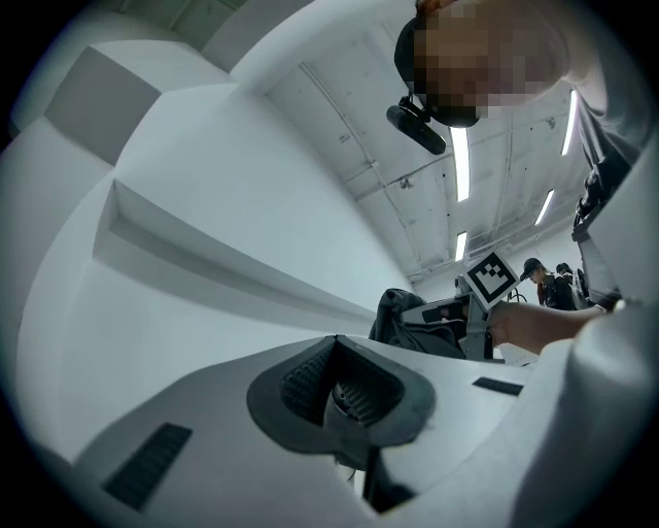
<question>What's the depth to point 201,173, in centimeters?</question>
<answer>35.5 cm</answer>
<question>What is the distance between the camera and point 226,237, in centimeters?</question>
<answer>38.1 cm</answer>
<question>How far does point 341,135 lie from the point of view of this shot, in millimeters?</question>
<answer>1363 mm</answer>
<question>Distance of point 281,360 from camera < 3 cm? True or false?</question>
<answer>False</answer>
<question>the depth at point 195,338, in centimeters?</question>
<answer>33.3 cm</answer>
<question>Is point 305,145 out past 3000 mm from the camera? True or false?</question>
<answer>False</answer>
